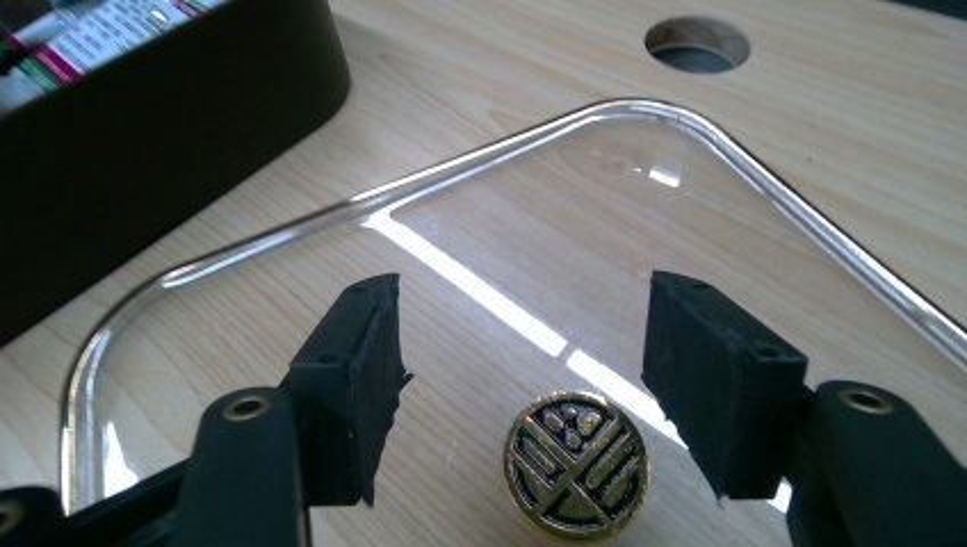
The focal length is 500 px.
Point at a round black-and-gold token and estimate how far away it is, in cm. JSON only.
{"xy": [575, 456], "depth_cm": 11.0}
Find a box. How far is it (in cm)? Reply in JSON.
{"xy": [128, 147], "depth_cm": 16.6}
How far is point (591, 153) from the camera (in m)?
0.205
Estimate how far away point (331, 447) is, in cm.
7.0
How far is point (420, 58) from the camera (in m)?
0.252
